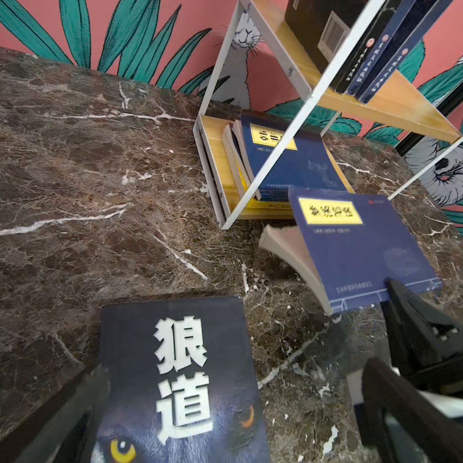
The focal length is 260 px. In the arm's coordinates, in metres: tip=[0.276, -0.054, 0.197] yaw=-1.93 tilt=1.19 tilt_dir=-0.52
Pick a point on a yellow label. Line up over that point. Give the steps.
Yellow label: at (322, 211)
Spot straight below the gripper: (154, 421)
Offset right in the picture ≈ 0.139 m
Offset up in the picture ≈ 0.177 m
Picture right, in the arm's axes = (cos(yaw), sin(yaw)) = (cos(-1.93), sin(-1.93)) = (-0.352, -0.936)
Picture up, in the arm's axes = (-sin(yaw), cos(yaw)) = (0.936, -0.352)
Move = offset right × picture right + offset up × picture up = 0.139 × (-0.352, -0.936) + 0.177 × (0.936, -0.352) = (0.117, -0.192) m
New position = tip + move = (0.276, -0.054) + (0.117, -0.192) = (0.393, -0.246) m
Distance to move = √(0.117² + (-0.192)²) = 0.225 m
Already lined up (within 0.02 m)? 0.225 ≥ 0.02, so no
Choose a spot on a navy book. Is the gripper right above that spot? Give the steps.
Navy book: at (360, 243)
Spot straight below the gripper: (154, 421)
Offset right in the picture ≈ 0.184 m
Offset up in the picture ≈ 0.148 m
Picture right, in the arm's axes = (cos(yaw), sin(yaw)) = (cos(-1.93), sin(-1.93)) = (-0.352, -0.936)
Picture up, in the arm's axes = (-sin(yaw), cos(yaw)) = (0.936, -0.352)
Move = offset right × picture right + offset up × picture up = 0.184 × (-0.352, -0.936) + 0.148 × (0.936, -0.352) = (0.074, -0.224) m
New position = tip + move = (0.276, -0.054) + (0.074, -0.224) = (0.350, -0.278) m
Distance to move = √(0.074² + (-0.224)²) = 0.236 m
Lined up (within 0.02 m)? 0.236 ≥ 0.02, so no
